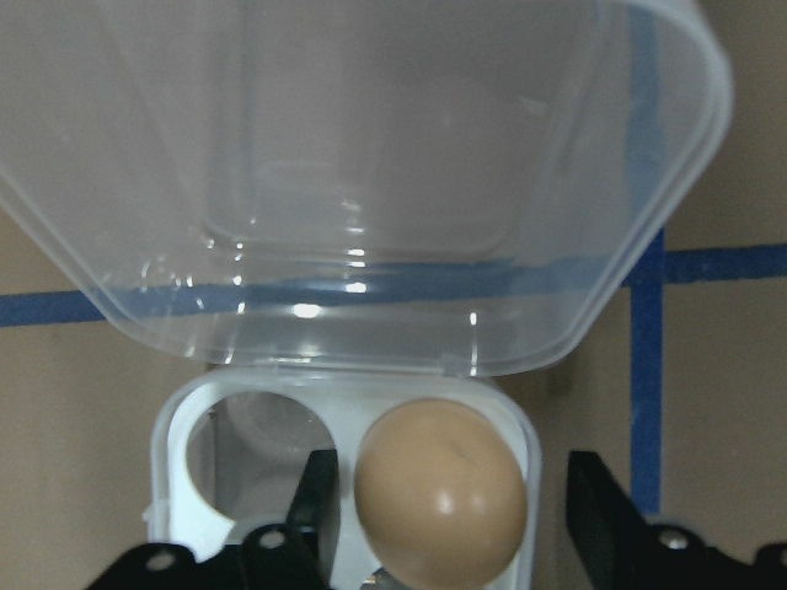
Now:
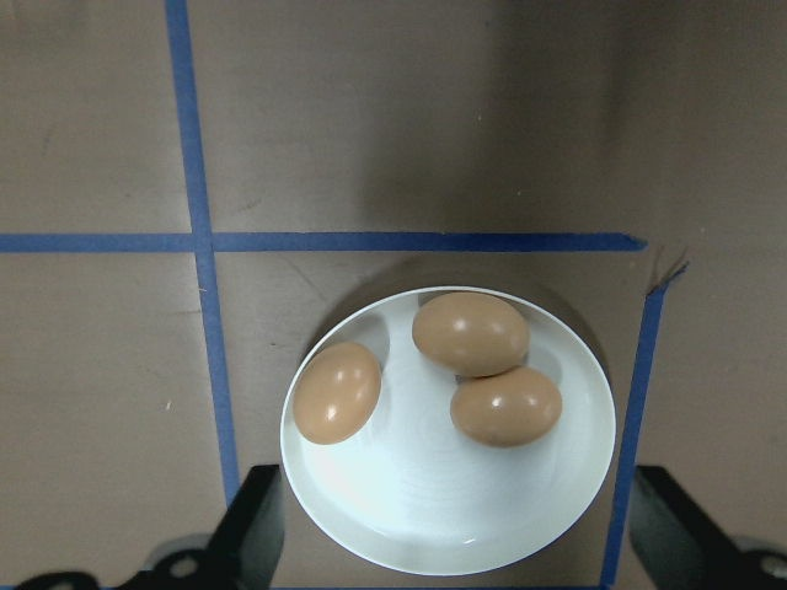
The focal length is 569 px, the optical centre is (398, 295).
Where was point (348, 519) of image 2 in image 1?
out of view
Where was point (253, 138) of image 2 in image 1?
out of view
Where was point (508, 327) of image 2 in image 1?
out of view
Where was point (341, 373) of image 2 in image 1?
out of view
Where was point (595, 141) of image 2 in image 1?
out of view
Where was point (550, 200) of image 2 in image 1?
out of view
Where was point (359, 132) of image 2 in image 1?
out of view
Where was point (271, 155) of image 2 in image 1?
out of view
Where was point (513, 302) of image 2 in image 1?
out of view
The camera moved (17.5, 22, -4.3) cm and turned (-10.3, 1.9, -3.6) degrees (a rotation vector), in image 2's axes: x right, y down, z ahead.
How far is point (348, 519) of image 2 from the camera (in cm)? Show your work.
Match in image 1: out of view, so can't triangulate
Depth ≈ 35.0 cm
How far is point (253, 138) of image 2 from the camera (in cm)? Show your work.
Match in image 1: out of view, so can't triangulate
Depth ≈ 27.8 cm
